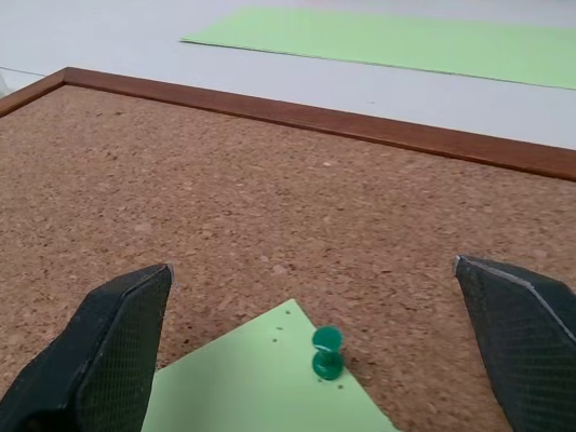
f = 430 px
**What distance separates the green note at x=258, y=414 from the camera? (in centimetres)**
The camera is separated from the green note at x=258, y=414 by 9.5 cm.

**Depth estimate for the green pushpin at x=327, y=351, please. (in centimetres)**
The distance from the camera to the green pushpin at x=327, y=351 is 9.7 cm.

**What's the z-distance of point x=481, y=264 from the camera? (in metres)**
Along the camera's viewing axis, point x=481, y=264 is 0.094 m out.

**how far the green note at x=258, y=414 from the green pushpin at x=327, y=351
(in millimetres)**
The green note at x=258, y=414 and the green pushpin at x=327, y=351 sit about 21 mm from each other.

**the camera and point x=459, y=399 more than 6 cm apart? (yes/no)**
Yes

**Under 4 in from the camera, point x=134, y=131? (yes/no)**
No

